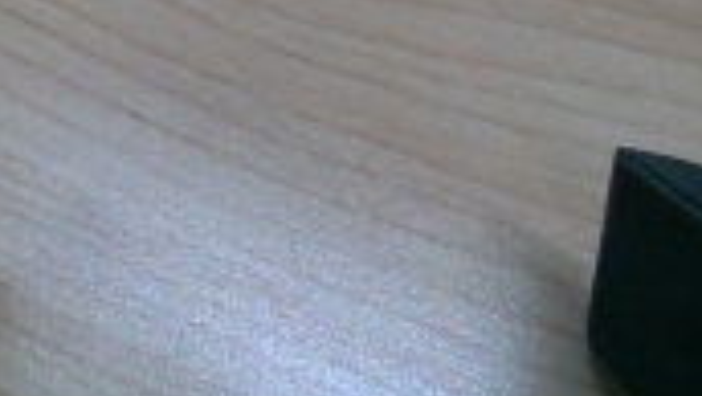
Prompt: Report the depth value at the point at (246, 46).
Response: In camera coordinates, the point at (246, 46) has a depth of 124 millimetres.

Prompt: distance from camera to the point at (495, 332)?
Response: In camera coordinates, the point at (495, 332) has a depth of 111 millimetres.

Prompt: Could you tell me how far apart the point at (165, 144) and the point at (246, 46) really are?
Response: The estimated distance from the point at (246, 46) to the point at (165, 144) is 19 millimetres.

Prompt: What distance is the point at (324, 271) from the camera at?
Response: Measured from the camera, the point at (324, 271) is 111 millimetres away.

Prompt: In this picture, how far from the camera is the point at (63, 267)?
Response: The camera's distance to the point at (63, 267) comes out to 106 millimetres.

Prompt: How far away from the viewer does the point at (251, 226) sit?
Response: Seen from the camera, the point at (251, 226) lies at a depth of 112 millimetres.

Prompt: please estimate depth for the point at (320, 83)
Response: The distance from the camera to the point at (320, 83) is 123 millimetres.

Prompt: What's the range from the camera to the point at (165, 144)?
Response: The camera depth at the point at (165, 144) is 115 millimetres.

